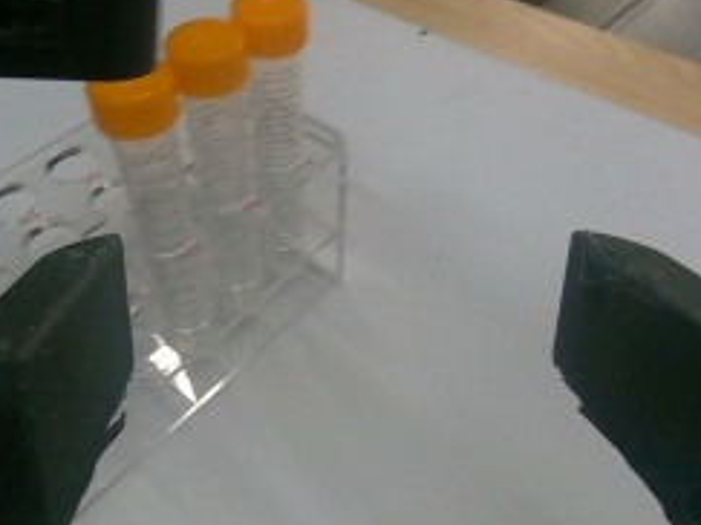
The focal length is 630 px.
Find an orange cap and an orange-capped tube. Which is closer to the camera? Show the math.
Orange cap: pixel (266, 7), depth: about 16.4 cm
Orange-capped tube: pixel (137, 111), depth: about 14.3 cm
Comparison: 14.3 < 16.4
Closer: orange-capped tube
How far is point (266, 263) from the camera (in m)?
0.221
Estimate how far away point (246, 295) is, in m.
0.221
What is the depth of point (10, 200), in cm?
20.0
